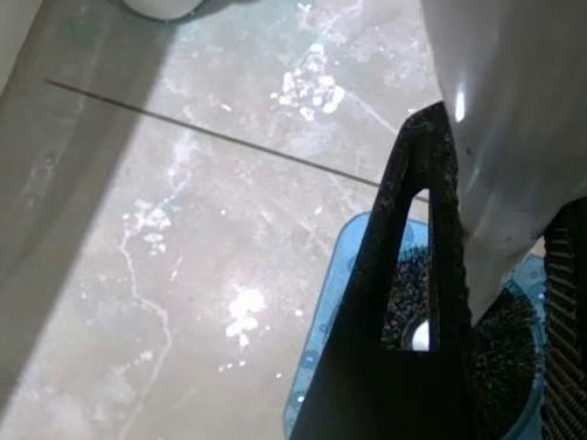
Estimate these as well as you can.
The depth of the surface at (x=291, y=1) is 49.9 cm.
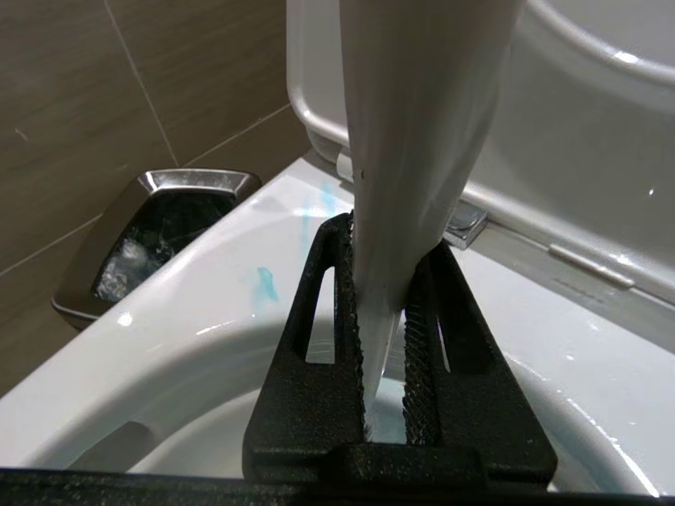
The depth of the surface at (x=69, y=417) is 21.8 cm.
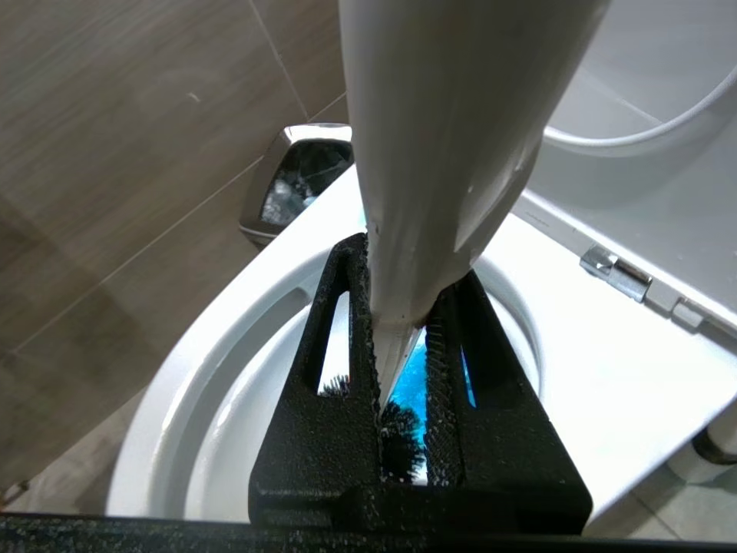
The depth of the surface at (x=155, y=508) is 42.7 cm.
